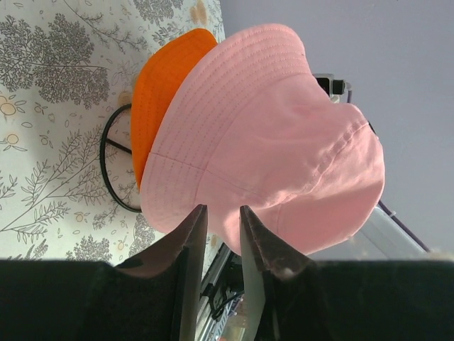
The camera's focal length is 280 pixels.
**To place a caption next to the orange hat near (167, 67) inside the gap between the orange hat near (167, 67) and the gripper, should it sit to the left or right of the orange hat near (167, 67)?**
right

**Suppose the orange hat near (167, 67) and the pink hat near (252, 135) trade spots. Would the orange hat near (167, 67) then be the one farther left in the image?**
no

